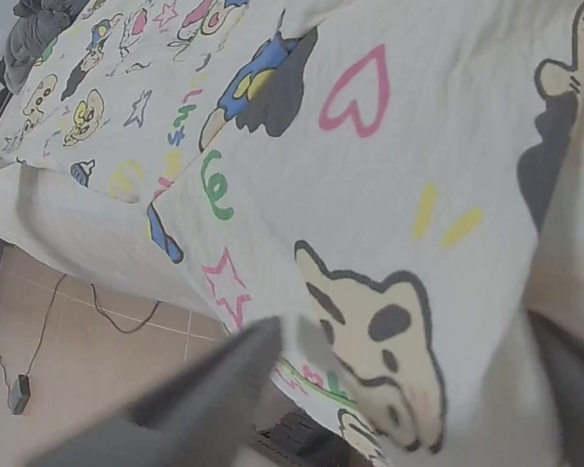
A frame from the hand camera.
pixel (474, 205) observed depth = 5.8 centimetres
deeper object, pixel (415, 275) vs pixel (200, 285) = pixel (200, 285)
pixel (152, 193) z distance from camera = 15.5 centimetres
